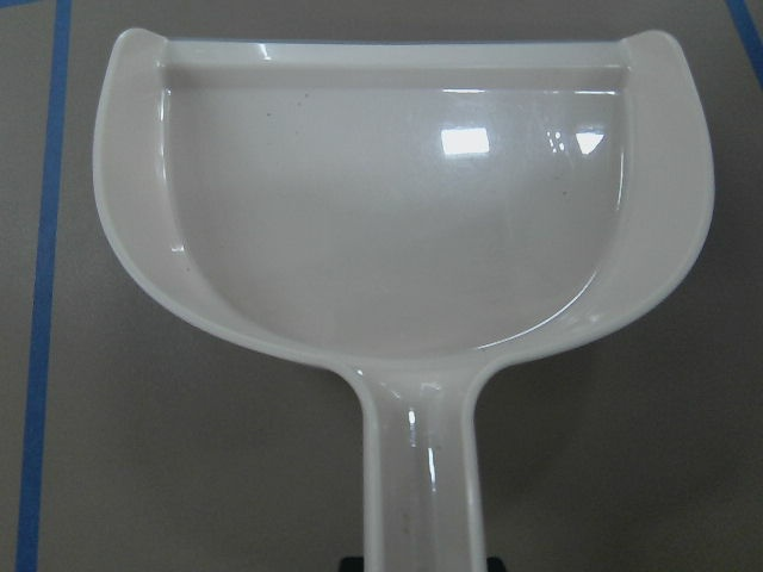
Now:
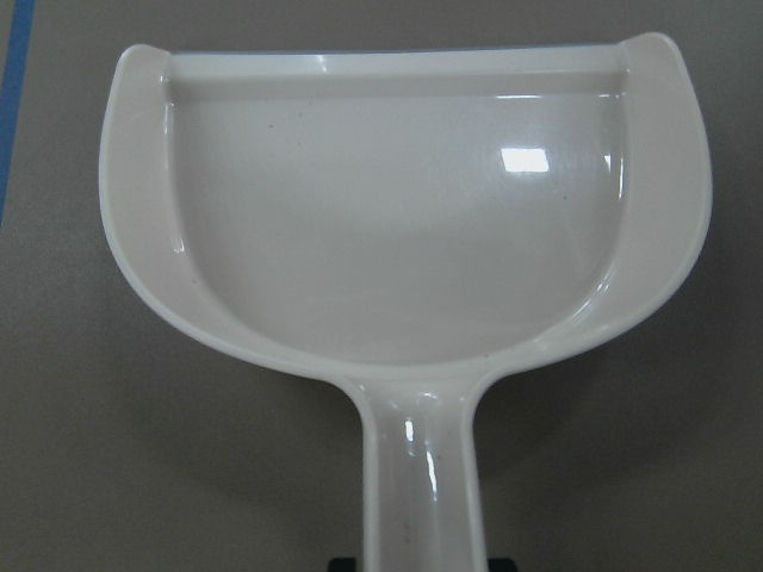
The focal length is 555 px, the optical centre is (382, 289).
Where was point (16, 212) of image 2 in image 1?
[68, 206]
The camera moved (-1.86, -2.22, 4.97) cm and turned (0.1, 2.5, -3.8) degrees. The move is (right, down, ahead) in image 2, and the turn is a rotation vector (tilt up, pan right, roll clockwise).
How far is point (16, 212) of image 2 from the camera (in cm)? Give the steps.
Same point in image 1: (68, 206)
Lens distortion: small
Corrected for the turn = (68, 206) rotated by (-0.1, -2.5, 3.8) degrees = (42, 183)
Shift in y = 183 - 212 = -29 px
Pixels from centre = 183 - 289 = -106 px
Depth = (focal length * move down - pixels from centre * move ahead) / shift = (555 * (-2.22) - (-106) * 4.97) / (-29) = (-1232.1 - (-526.82)) / (-29) = -705.28 / (-29) = 24.3 cm
